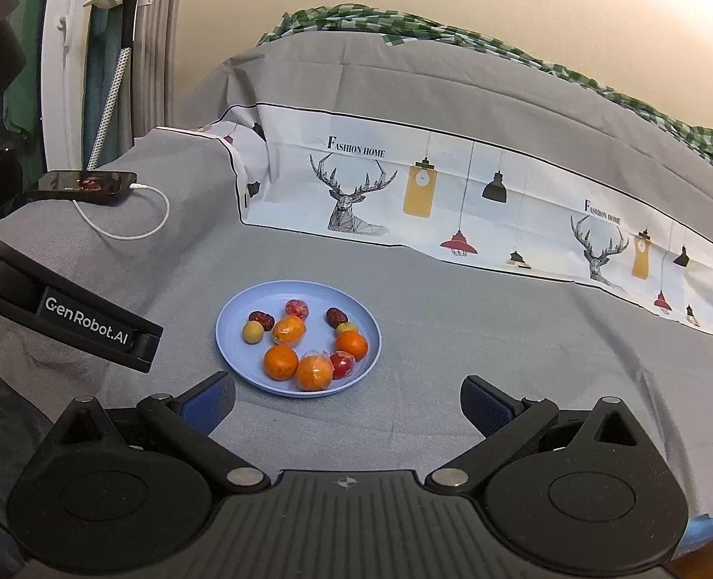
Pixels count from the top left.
Of pixel (262, 71) and pixel (342, 341), the shallower in depth is pixel (342, 341).
The segment joining pixel (68, 187) and pixel (305, 184) has a length of 0.493 meters.
Pixel (467, 195) appears at a camera distance of 0.716 meters.
Along the camera's viewing axis, pixel (305, 184) is 0.725 meters out.
The camera's distance to pixel (201, 309) is greater than its distance to pixel (408, 442) by 0.115 meters.
